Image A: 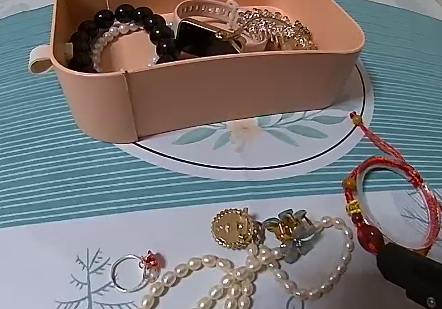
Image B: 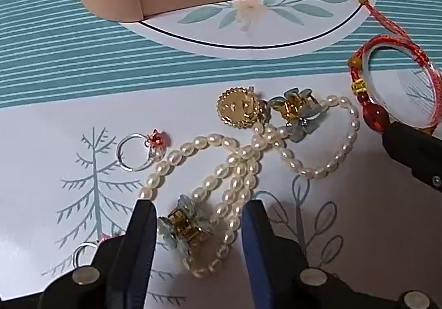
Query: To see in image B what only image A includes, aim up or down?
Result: up
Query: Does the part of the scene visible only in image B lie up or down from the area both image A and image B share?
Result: down
